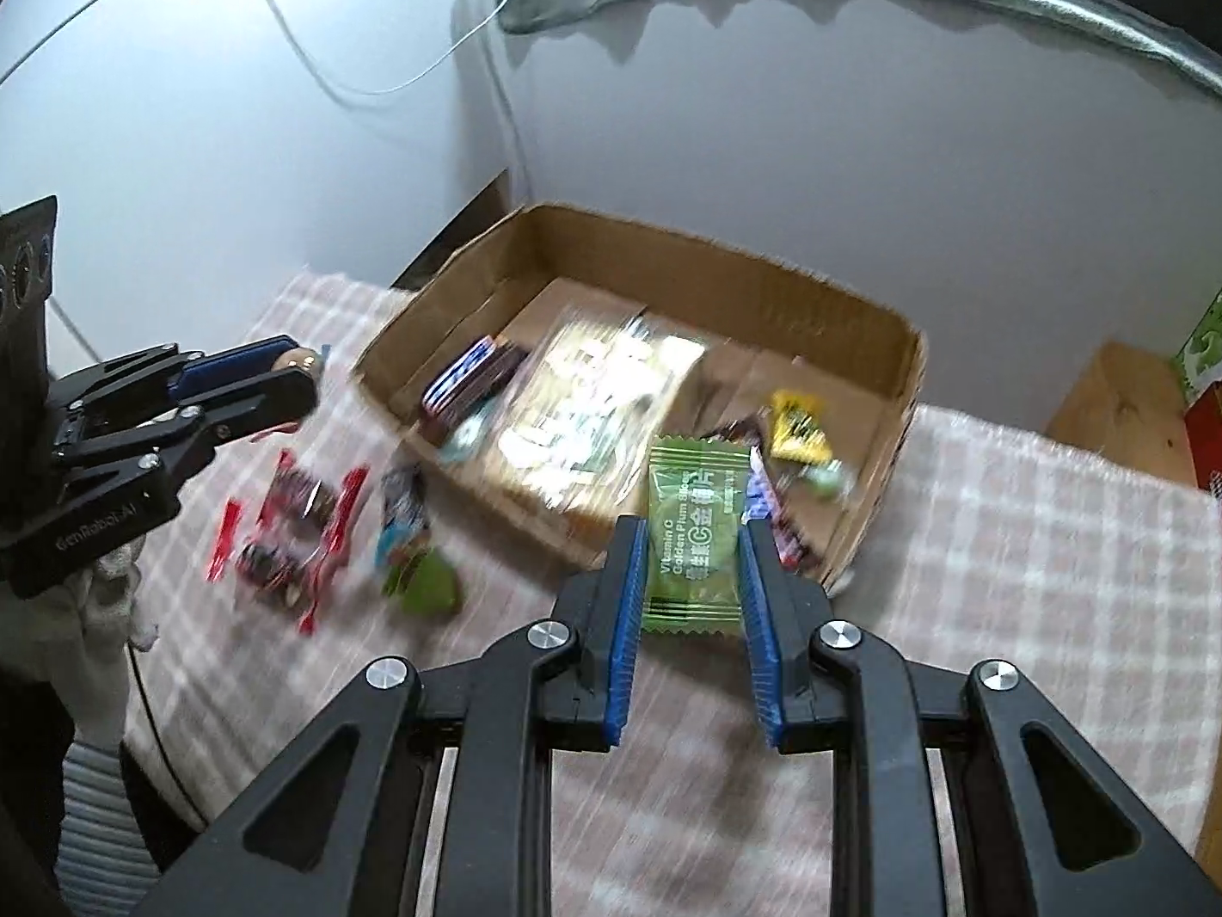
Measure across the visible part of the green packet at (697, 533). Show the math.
Actual size ~ 4.7 cm
Edges: (694, 631), (700, 440)
Size in the image = sqrt((700 - 694)**2 + (631 - 440)**2) = 191 px
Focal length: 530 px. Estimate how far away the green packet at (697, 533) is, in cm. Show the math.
Distance = focal length * actual size / size in the image = 530 * 4.7 / 191 = 13.0 cm
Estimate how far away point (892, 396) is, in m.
0.271
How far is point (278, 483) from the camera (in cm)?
24.2
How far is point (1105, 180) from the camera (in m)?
0.443
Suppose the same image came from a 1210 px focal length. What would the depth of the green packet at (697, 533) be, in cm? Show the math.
Distance = focal length * actual size / size in the image = 1210 * 4.7 / 191 = 29.8 cm
